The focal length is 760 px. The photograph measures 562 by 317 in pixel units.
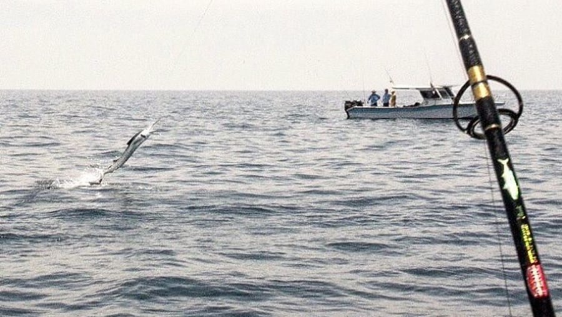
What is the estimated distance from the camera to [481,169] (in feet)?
82.1

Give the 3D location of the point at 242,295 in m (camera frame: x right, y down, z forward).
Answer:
(-0.50, 1.78, 9.90)

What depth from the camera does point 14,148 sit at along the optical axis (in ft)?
105

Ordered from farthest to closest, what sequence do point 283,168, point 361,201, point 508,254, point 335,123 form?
point 335,123
point 283,168
point 361,201
point 508,254

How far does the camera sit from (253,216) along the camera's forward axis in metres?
15.8

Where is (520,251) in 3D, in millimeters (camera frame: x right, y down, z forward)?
(975, 376, 3096)

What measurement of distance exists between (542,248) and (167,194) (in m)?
9.63

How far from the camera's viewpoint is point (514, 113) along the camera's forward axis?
150 inches

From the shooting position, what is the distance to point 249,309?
30.5 feet

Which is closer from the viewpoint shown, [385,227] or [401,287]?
[401,287]

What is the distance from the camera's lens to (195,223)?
15.0 metres

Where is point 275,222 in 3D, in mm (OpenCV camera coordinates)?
(-118, 1279, 15117)

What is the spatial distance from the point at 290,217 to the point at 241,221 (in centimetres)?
103

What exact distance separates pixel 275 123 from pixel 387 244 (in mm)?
46368

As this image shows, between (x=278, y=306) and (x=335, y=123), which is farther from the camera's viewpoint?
(x=335, y=123)

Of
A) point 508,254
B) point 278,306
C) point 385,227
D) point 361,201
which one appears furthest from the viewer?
point 361,201

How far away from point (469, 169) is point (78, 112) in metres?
59.8

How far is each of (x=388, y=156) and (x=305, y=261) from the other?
19.2 m

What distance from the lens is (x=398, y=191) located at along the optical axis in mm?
19672

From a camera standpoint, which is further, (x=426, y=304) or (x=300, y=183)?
(x=300, y=183)

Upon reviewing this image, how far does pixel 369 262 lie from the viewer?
464 inches

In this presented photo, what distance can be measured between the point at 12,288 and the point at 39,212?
617 centimetres

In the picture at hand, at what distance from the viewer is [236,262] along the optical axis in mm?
11625
